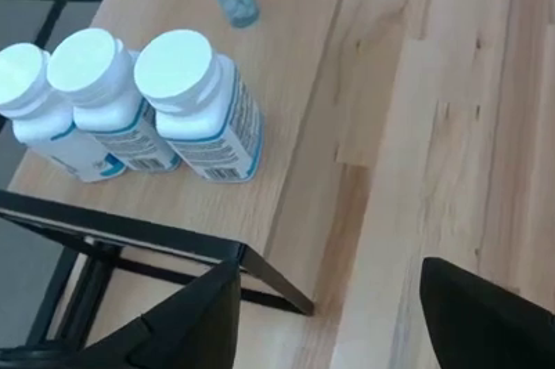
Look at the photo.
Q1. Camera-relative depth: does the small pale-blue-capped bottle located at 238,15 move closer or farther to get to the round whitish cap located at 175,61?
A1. closer

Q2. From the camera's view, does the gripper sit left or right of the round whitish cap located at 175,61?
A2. right

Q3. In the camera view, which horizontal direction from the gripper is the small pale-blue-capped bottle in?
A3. left

